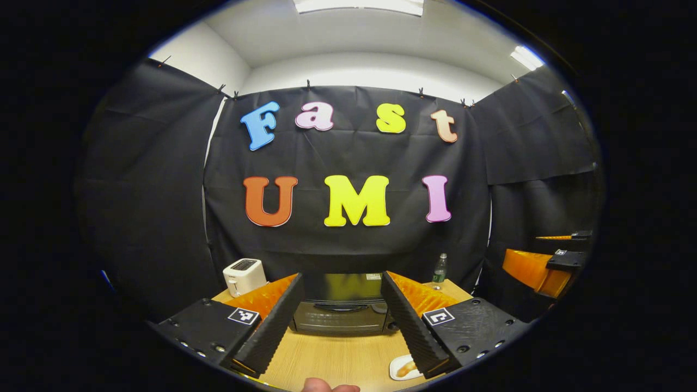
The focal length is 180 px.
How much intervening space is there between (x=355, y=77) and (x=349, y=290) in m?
1.30

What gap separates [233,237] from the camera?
2.411 feet

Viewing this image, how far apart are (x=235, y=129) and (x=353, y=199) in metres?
0.84

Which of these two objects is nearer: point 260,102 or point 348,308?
point 348,308

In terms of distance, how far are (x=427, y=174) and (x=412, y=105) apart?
0.52 m

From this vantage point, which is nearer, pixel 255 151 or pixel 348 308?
pixel 348 308

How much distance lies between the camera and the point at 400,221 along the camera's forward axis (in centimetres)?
81.1

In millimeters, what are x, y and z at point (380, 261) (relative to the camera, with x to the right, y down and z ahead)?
(157, 327, 783)

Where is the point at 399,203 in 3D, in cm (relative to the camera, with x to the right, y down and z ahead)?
(25.2, 0.8, 83.1)

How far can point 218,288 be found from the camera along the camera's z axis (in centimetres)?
67.8

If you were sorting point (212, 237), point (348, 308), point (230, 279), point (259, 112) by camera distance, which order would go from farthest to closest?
1. point (259, 112)
2. point (212, 237)
3. point (230, 279)
4. point (348, 308)

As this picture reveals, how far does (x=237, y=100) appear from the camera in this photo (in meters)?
0.79

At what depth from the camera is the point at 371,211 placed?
2.691ft

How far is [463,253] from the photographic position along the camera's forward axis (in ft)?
2.55

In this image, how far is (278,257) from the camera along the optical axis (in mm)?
765

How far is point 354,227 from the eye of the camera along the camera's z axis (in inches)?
31.77

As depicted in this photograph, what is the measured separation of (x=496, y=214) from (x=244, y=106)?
1.68 metres

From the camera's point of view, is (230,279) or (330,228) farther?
(330,228)

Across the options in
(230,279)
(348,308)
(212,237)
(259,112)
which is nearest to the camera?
(348,308)

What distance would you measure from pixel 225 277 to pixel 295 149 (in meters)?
0.74

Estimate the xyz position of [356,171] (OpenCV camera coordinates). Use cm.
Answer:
(4.3, -17.2, 84.6)

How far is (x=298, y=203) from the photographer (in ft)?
2.66

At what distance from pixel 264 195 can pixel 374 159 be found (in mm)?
597
